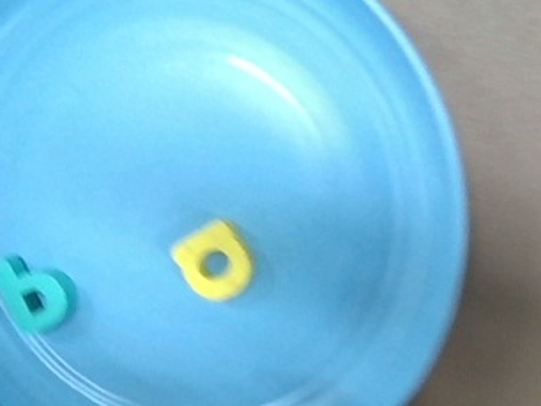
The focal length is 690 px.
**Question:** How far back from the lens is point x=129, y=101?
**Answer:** The depth is 239 mm.

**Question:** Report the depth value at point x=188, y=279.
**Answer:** Its depth is about 237 mm.

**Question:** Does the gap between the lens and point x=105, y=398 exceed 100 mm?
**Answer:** yes

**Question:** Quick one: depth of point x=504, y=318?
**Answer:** I'd say 231 mm.

